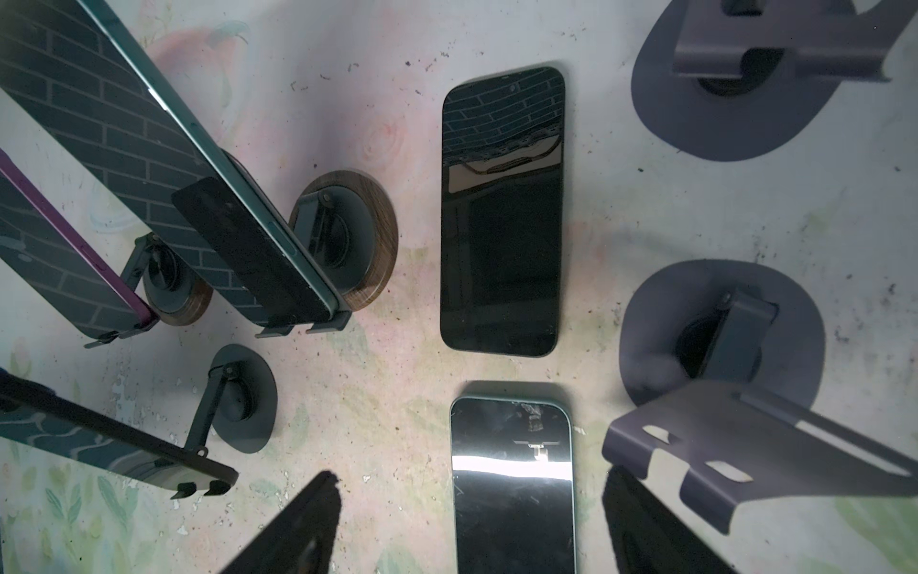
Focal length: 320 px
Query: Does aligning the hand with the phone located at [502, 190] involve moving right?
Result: yes
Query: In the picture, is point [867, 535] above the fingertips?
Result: no
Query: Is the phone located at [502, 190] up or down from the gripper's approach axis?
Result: up
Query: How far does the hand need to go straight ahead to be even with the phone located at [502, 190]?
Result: approx. 13.1 cm
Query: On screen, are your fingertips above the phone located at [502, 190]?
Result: no
